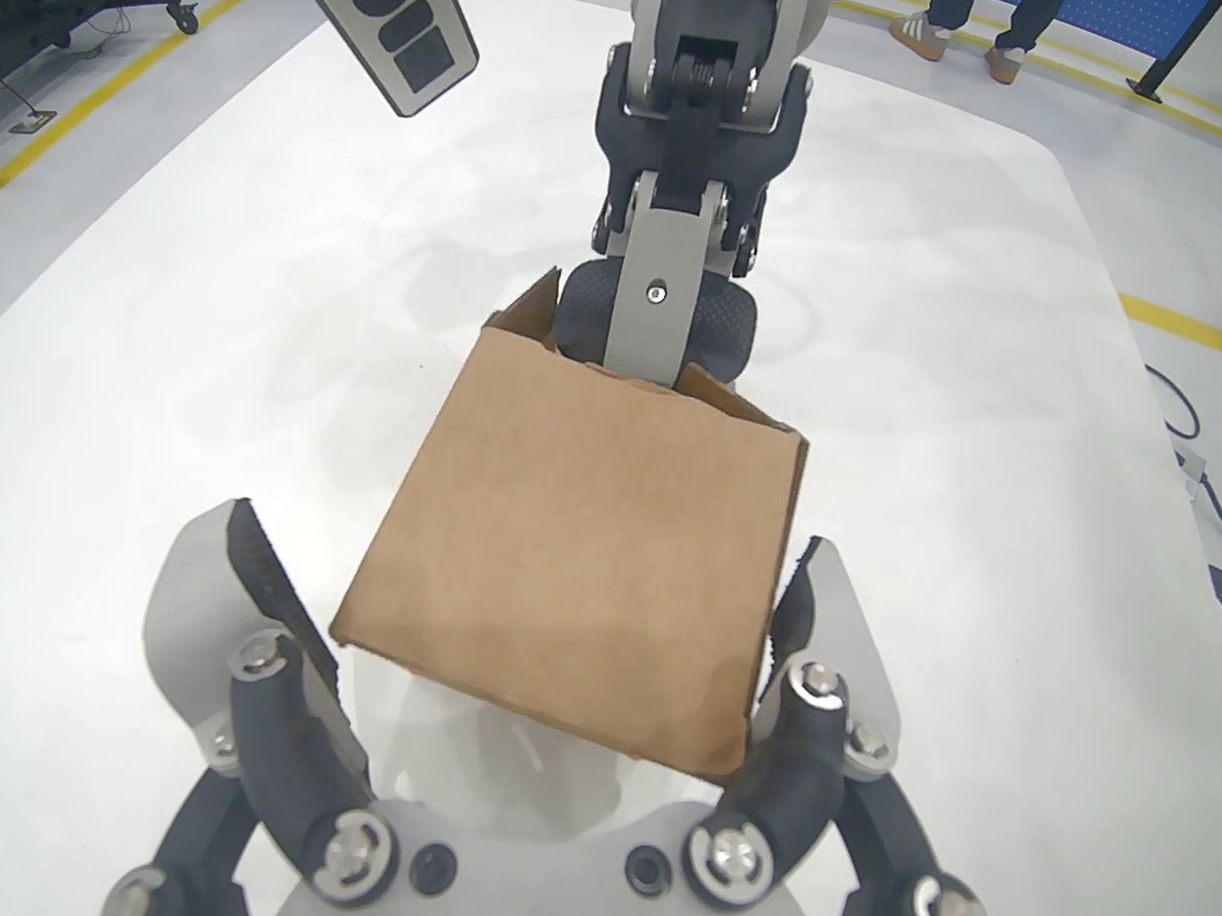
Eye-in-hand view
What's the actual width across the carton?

80 mm

